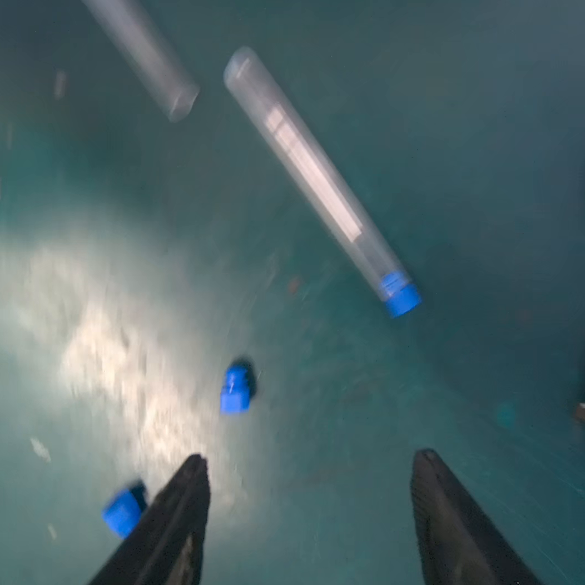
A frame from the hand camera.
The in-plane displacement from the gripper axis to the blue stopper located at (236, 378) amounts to 0.037 m to the left and 0.056 m down.
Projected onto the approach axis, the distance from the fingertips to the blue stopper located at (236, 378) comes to 0.095 m.
